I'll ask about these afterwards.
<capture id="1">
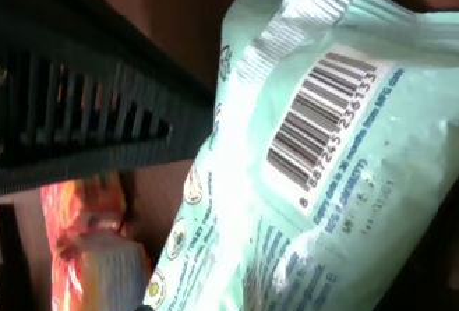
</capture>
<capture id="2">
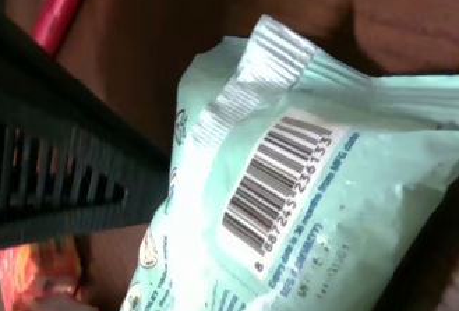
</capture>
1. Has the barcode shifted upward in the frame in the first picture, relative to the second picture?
yes
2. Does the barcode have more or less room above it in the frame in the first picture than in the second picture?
less
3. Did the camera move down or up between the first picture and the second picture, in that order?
up
